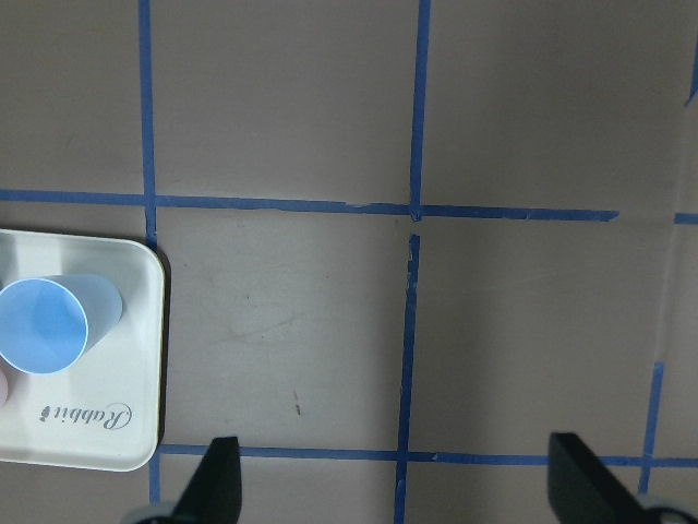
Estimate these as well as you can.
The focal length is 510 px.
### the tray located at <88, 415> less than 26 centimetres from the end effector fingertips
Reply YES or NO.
NO

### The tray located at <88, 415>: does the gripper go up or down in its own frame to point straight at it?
down

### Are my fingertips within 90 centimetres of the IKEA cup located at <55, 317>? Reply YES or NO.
YES

